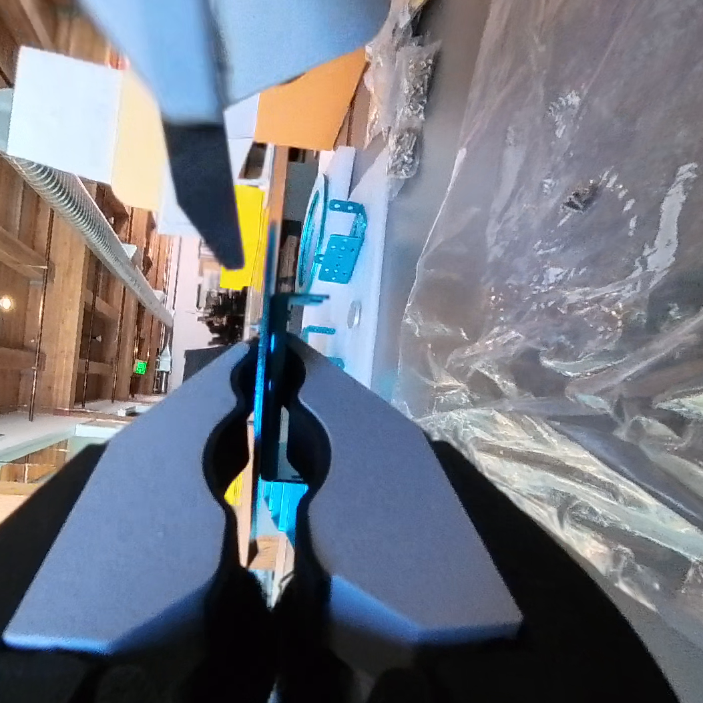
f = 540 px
Looking at the point at (652, 274) and the point at (326, 397), the one further back is the point at (652, 274).
The point at (169, 505) lies at roughly 7.7 centimeters from the camera.
The z-distance from the camera to the point at (431, 194) is 29.3 centimeters.
